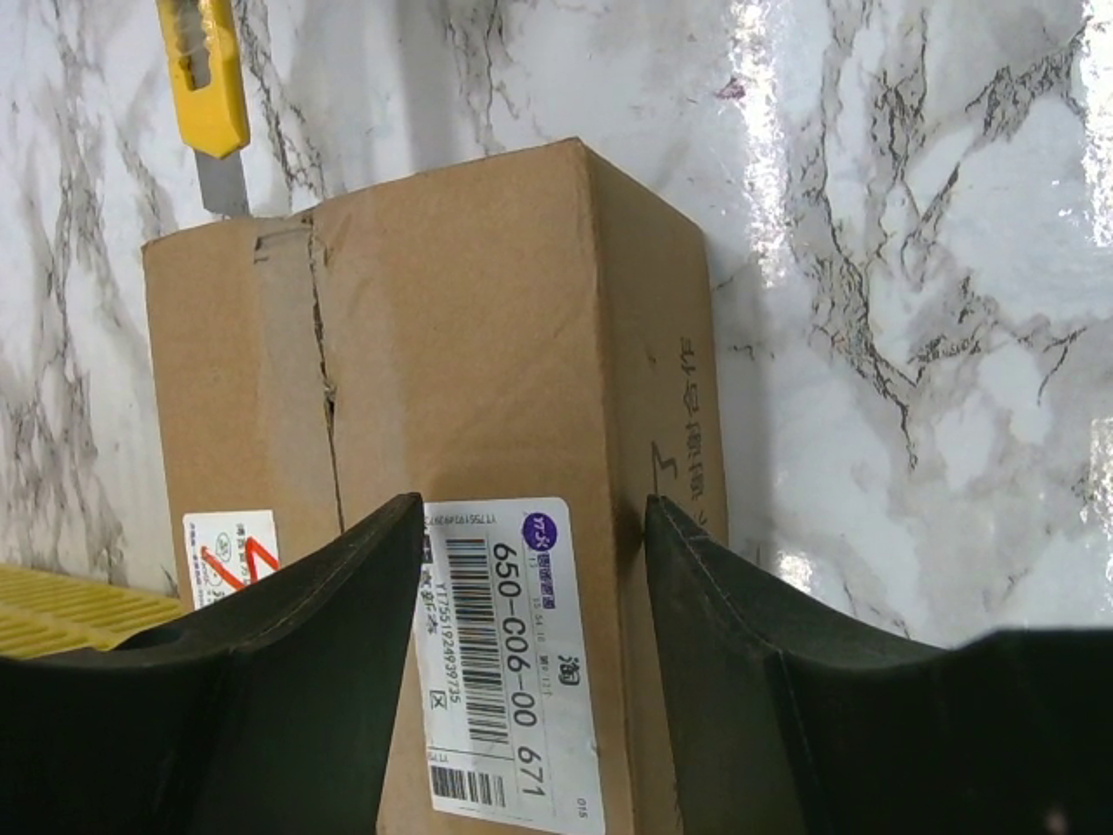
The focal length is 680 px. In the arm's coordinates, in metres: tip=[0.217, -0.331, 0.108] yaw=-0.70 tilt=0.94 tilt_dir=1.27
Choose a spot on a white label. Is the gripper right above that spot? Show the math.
White label: at (496, 621)
Going straight down, the gripper lands at: (532, 511)
Offset right in the picture ≈ -0.008 m
Offset up in the picture ≈ -0.025 m
Picture right, in the arm's axes = (cos(yaw), sin(yaw)) = (cos(-0.70), sin(-0.70)) = (0.765, -0.644)
Picture up, in the arm's axes = (-sin(yaw), cos(yaw)) = (0.644, 0.765)
Move = offset right · picture right + offset up · picture up = -0.008 · (0.765, -0.644) + (-0.025) · (0.644, 0.765) = (-0.022, -0.014) m
Target = tip + move = (0.217, -0.331) + (-0.022, -0.014) = (0.195, -0.345) m
Length of the move = √((-0.022)² + (-0.014)²) = 0.026 m
Lined up (within 0.02 m)? 0.026 ≥ 0.02, so no
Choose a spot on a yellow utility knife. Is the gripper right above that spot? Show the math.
Yellow utility knife: at (199, 30)
Going straight down, the gripper lands at: (532, 511)
Offset right in the picture ≈ -0.097 m
Offset up in the picture ≈ 0.124 m
Picture right, in the arm's axes = (cos(yaw), sin(yaw)) = (cos(-0.70), sin(-0.70)) = (0.765, -0.644)
Picture up, in the arm's axes = (-sin(yaw), cos(yaw)) = (0.644, 0.765)
Move = offset right · picture right + offset up · picture up = -0.097 · (0.765, -0.644) + 0.124 · (0.644, 0.765) = (0.006, 0.157) m
Target = tip + move = (0.217, -0.331) + (0.006, 0.157) = (0.223, -0.174) m
Length of the move = √(0.006² + 0.157²) = 0.157 m
Lined up (within 0.02 m)? 0.157 ≥ 0.02, so no
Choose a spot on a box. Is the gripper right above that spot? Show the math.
Box: at (484, 329)
Going straight down, the gripper lands at: (532, 511)
Offset right in the picture ≈ -0.008 m
Offset up in the picture ≈ 0.039 m
Picture right, in the arm's axes = (cos(yaw), sin(yaw)) = (cos(-0.70), sin(-0.70)) = (0.765, -0.644)
Picture up, in the arm's axes = (-sin(yaw), cos(yaw)) = (0.644, 0.765)
Move = offset right · picture right + offset up · picture up = -0.008 · (0.765, -0.644) + 0.039 · (0.644, 0.765) = (0.019, 0.035) m
Target = tip + move = (0.217, -0.331) + (0.019, 0.035) = (0.236, -0.296) m
Length of the move = √(0.019² + 0.035²) = 0.040 m
Lined up (within 0.02 m)? 0.040 ≥ 0.02, so no
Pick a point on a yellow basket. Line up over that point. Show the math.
Yellow basket: at (53, 613)
Going straight down, the gripper lands at: (532, 511)
Offset right in the picture ≈ -0.294 m
Offset up in the picture ≈ -0.078 m
Picture right, in the arm's axes = (cos(yaw), sin(yaw)) = (cos(-0.70), sin(-0.70)) = (0.765, -0.644)
Picture up, in the arm's axes = (-sin(yaw), cos(yaw)) = (0.644, 0.765)
Move = offset right · picture right + offset up · picture up = -0.294 · (0.765, -0.644) + (-0.078) · (0.644, 0.765) = (-0.275, 0.130) m
Target = tip + move = (0.217, -0.331) + (-0.275, 0.130) = (-0.058, -0.201) m
Length of the move = √((-0.275)² + 0.130²) = 0.304 m
Lined up to begin with (within 0.02 m)? 0.304 ≥ 0.02, so no
